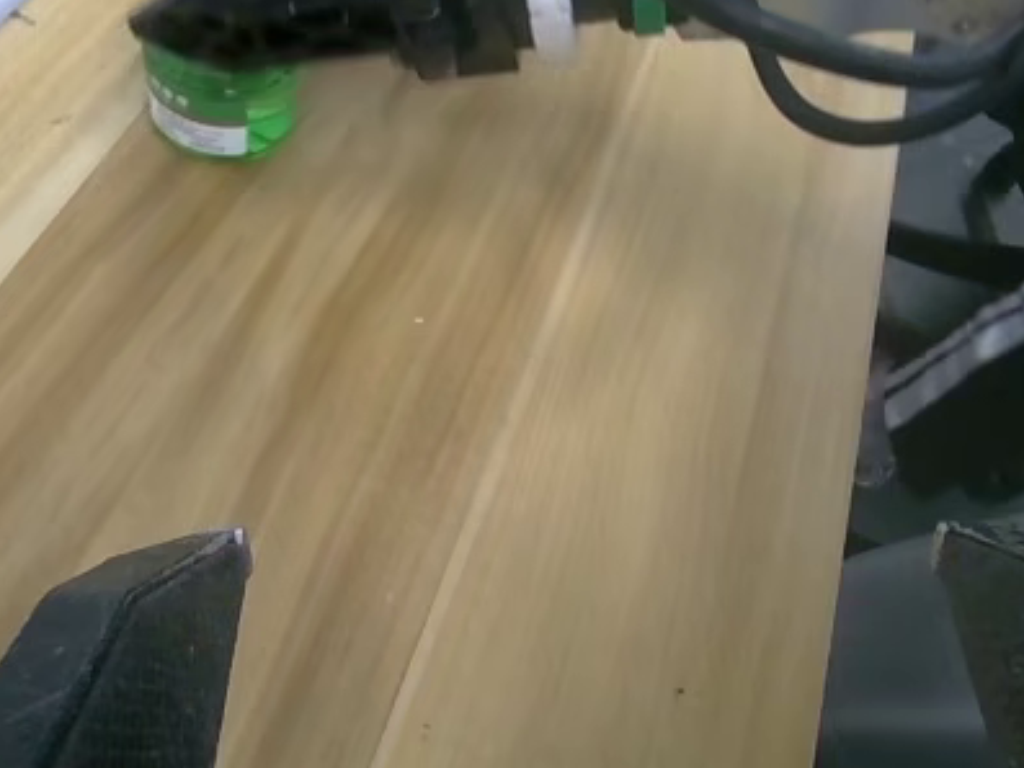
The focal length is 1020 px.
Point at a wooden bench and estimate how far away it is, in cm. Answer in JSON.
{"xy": [462, 506], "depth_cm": 26.8}
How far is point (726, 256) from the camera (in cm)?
33.1
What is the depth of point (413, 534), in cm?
26.2
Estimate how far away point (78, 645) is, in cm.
7.1
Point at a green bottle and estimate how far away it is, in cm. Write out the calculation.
Pixel: (217, 101)
Edges: (148, 95), (295, 120)
Apparent size = √((295 - 148)² + (120 - 95)²) = 149 px
Physical size ≈ 4.1 cm
Depth = focal length · physical size / apparent size = 1020 · 4.1 / 149 = 28.1 cm
